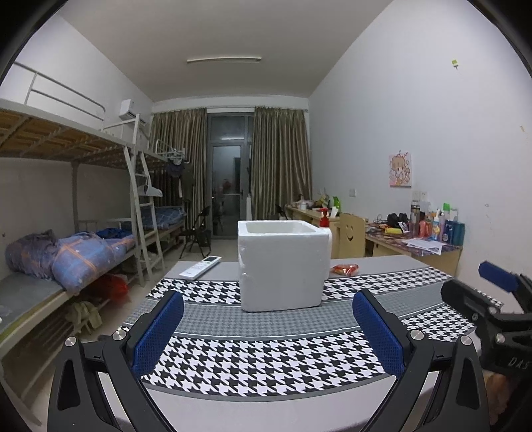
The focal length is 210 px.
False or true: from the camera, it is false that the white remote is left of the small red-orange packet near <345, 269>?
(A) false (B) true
A
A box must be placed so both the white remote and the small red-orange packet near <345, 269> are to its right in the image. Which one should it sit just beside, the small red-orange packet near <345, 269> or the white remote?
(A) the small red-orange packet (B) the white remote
B
